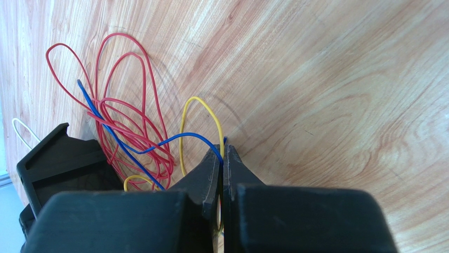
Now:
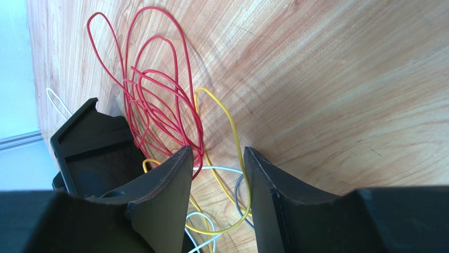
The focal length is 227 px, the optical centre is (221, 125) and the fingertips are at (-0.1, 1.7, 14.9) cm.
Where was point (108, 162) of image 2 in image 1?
[82, 184]
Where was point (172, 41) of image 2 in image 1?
[135, 61]
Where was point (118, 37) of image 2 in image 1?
[86, 65]
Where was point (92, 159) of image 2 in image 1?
[64, 183]
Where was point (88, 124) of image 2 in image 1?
[59, 149]
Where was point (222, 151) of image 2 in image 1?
[190, 155]
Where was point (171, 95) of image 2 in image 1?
[138, 112]
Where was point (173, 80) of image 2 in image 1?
[139, 96]
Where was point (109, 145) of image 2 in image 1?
[81, 167]
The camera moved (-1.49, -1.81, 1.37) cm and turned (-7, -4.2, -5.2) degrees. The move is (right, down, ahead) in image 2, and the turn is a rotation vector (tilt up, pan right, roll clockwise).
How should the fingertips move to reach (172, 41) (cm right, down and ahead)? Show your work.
Same point in image 1: (135, 61)
Lens distortion: small
With the camera's turn undone = (135, 61) rotated by (7, 4.2, 5.2) degrees = (158, 25)
Disparity in y = 25 − 41 = -16 px
Pixels from centre = 25 − 125 = -100 px
Depth = (focal length × move down − pixels from centre × move ahead) / disparity = (227 × (-1.81) − (-100) × 1.37) / (-16) = (-410.87 − (-137)) / (-16) = -273.87 / (-16) = 17.1 cm
Right of the camera = (x − centre x) × depth / focal length = (172 − 221) × 17.1 / 227 = -3.7 cm
Down from the camera = (y − centre y) × depth / focal length = (41 − 125) × 17.1 / 227 = -6.3 cm
Offset = (right, down, depth) − fingertips = (-3.7, -6.3, 17.1) − (-0.1, 1.7, 14.9) = (-3.6, -8.0, 2.2) cm
Between the fingers? no
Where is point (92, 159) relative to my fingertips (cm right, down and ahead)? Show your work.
Same point in image 1: (64, 183)
Lens distortion: small
With the camera's turn undone = (64, 183) rotated by (7, 4.2, 5.2) degrees = (87, 140)
Disparity in y = 140 − 159 = -19 px
Pixels from centre = 140 − 125 = 15 px
Depth = (focal length × move down − pixels from centre × move ahead) / disparity = (227 × (-1.81) − 15 × 1.37) / (-19) = (-410.87 − 20.55) / (-19) = -431.42 / (-19) = 22.7 cm
Right of the camera = (x − centre x) × depth / focal length = (92 − 221) × 22.7 / 227 = -12.9 cm
Down from the camera = (y − centre y) × depth / focal length = (159 − 125) × 22.7 / 227 = 3.4 cm
Offset = (right, down, depth) − fingertips = (-12.9, 3.4, 22.7) − (-0.1, 1.7, 14.9) = (-12.8, 1.7, 7.8) cm
Between the fingers? no
